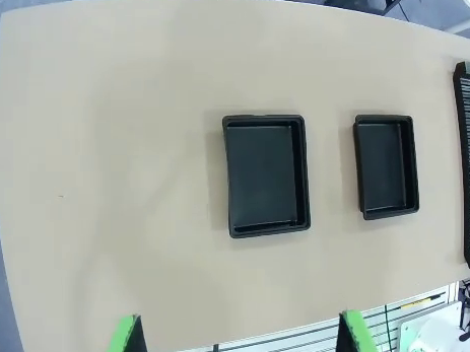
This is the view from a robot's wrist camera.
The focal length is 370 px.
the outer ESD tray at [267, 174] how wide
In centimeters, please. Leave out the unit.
13.1
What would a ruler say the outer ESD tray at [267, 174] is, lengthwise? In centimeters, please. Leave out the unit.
19.1
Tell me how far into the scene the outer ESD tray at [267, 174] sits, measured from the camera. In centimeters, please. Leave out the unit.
60.3
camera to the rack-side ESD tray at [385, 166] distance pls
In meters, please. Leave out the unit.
0.669
